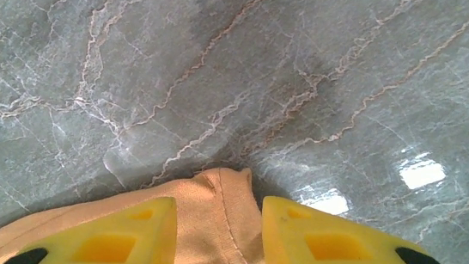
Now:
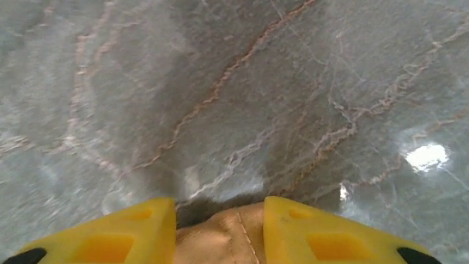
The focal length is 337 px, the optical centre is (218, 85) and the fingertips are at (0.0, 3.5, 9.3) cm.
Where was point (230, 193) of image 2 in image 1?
[212, 148]
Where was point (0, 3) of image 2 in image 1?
out of view
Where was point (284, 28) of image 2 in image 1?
[258, 7]
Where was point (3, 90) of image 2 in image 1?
[25, 56]
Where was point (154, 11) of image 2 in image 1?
out of view
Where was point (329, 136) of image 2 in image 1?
[295, 98]
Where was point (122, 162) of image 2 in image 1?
[122, 120]
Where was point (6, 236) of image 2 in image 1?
[18, 187]
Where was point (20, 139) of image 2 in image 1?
[37, 99]
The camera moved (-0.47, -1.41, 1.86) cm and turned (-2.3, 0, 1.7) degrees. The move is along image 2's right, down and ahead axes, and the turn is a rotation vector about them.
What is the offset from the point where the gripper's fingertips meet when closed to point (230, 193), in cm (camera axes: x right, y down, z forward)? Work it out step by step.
Same point in image 1: (212, 148)
Lens distortion: small
With the camera's turn undone = (212, 148) rotated by (2.3, 0, -1.7) degrees = (214, 134)
Disparity in y = 134 − 193 = -59 px
Pixels from centre = 134 − 85 = 49 px
Depth = (focal length × move down − pixels from centre × move ahead) / disparity = (337 × (-1.41) − 49 × 1.86) / (-59) = (-475.17 − 91.14) / (-59) = -566.31 / (-59) = 9.6 cm
Right of the camera = (x − centre x) × depth / focal length = (230 − 218) × 9.6 / 337 = 0.3 cm
Down from the camera = (y − centre y) × depth / focal length = (193 − 85) × 9.6 / 337 = 3.1 cm
Offset = (right, down, depth) − fingertips = (0.3, 3.1, 9.6) − (0.0, 3.5, 9.3) = (0.3, -0.4, 0.3) cm
Would the fingertips close on that exact spot? yes
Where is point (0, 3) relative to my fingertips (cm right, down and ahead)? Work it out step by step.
Same point in image 1: out of view, so can't triangulate
Estimated depth ≈ 8.7 cm
Right of the camera = (x − centre x) × depth / focal length = (0 − 218) × 8.7 / 337 = -5.6 cm
Down from the camera = (y − centre y) × depth / focal length = (3 − 85) × 8.7 / 337 = -2.1 cm
Offset = (right, down, depth) − fingertips = (-5.6, -2.1, 8.7) − (0.0, 3.5, 9.3) = (-5.6, -5.6, -0.6) cm
Would the fingertips close on that exact spot? no
